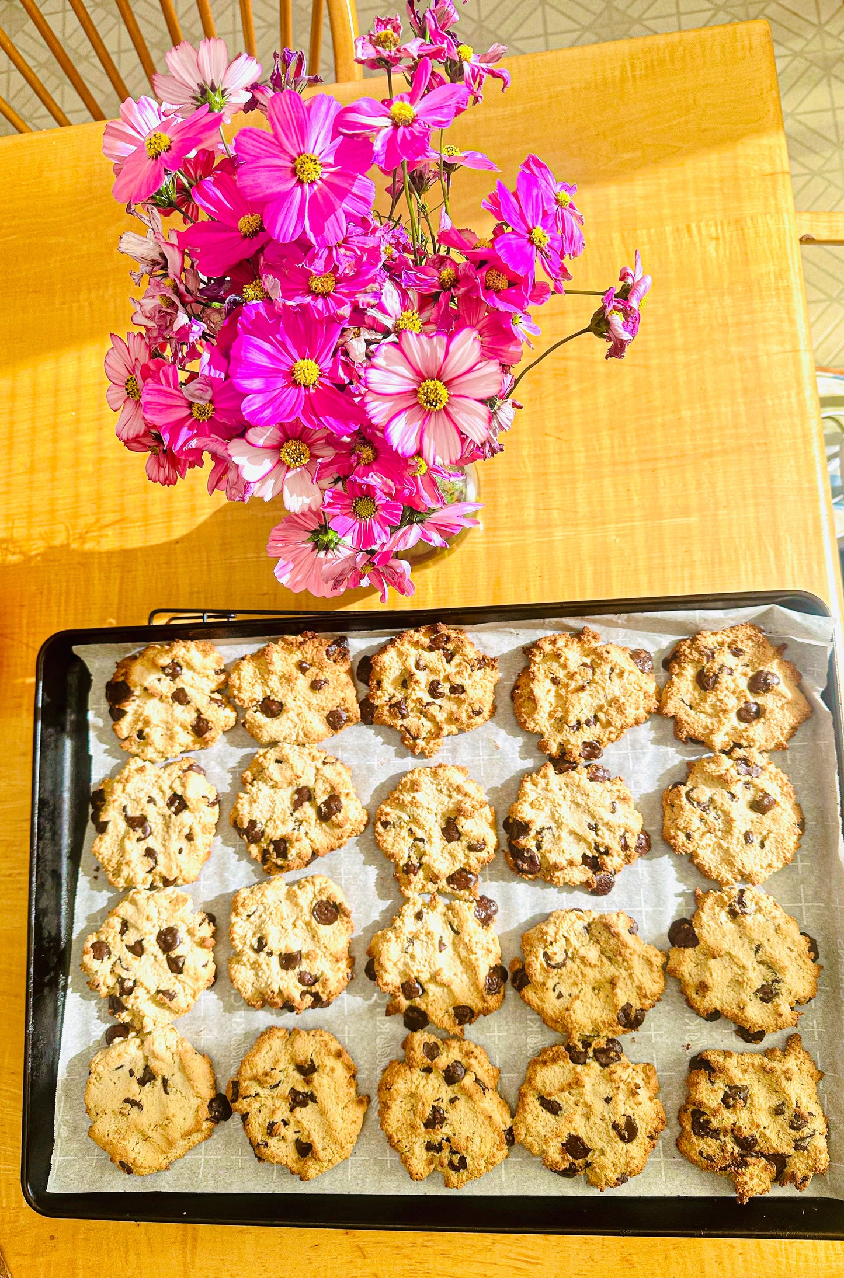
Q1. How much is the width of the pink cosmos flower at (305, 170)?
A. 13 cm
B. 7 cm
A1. B

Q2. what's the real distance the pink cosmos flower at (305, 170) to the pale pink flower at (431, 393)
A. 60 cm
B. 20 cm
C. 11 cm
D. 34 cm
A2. C

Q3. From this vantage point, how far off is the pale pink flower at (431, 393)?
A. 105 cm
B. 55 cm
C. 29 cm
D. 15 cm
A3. B

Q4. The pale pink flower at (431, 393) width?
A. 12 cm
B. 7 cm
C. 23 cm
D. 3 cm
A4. B

